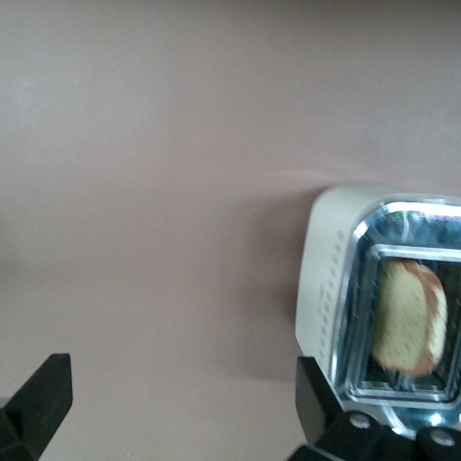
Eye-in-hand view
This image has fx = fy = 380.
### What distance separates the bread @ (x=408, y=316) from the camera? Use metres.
0.356 m.

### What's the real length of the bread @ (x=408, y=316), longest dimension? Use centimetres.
10.8 cm.

